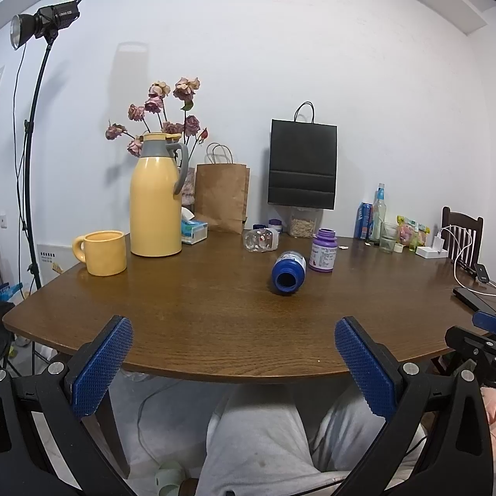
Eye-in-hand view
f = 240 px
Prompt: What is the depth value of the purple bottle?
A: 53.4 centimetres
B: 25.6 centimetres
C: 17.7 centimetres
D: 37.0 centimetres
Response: A

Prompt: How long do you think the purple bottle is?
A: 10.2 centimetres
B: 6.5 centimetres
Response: A

